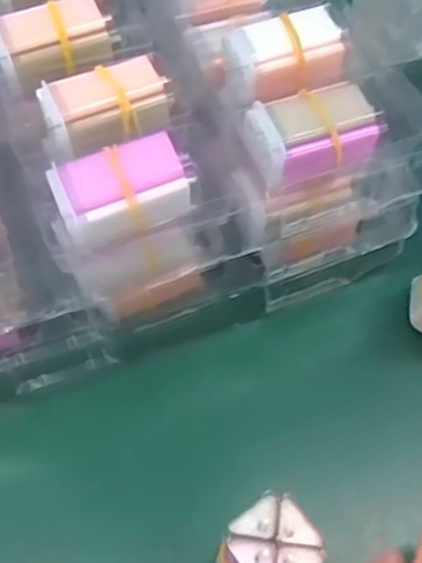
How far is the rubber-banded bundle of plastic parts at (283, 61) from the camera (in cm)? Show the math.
Opposite edges: (225, 70), (344, 38)
Real size ~ 6.3 cm
Size in pixels = sqrt((344 - 225)**2 + (70 - 38)**2) = 123 px
Focal length ~ 680 px
Depth = focal length * real size / size in pixels = 680 * 6.3 / 123 = 34.8 cm
